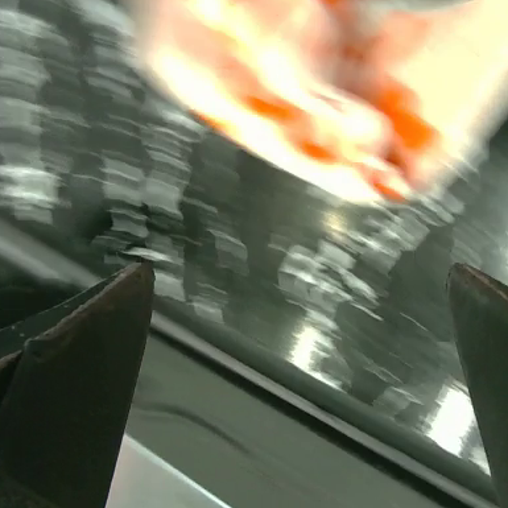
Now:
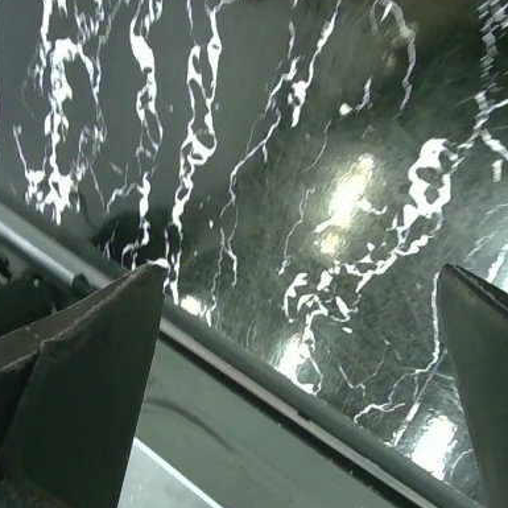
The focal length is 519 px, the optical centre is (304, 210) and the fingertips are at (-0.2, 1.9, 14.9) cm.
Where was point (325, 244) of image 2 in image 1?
[339, 221]
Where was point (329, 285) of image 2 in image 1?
[348, 266]
